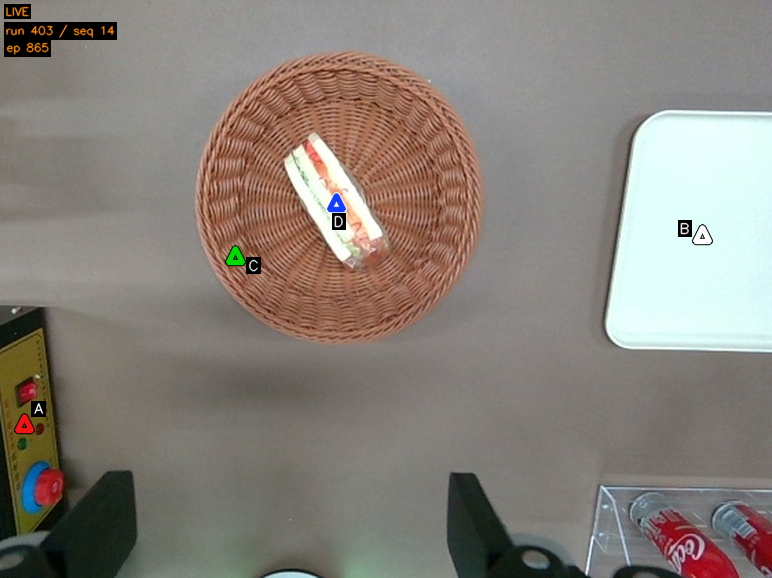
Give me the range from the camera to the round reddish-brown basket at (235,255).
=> 58.6 centimeters.
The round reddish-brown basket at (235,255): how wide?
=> 29.1 centimeters.
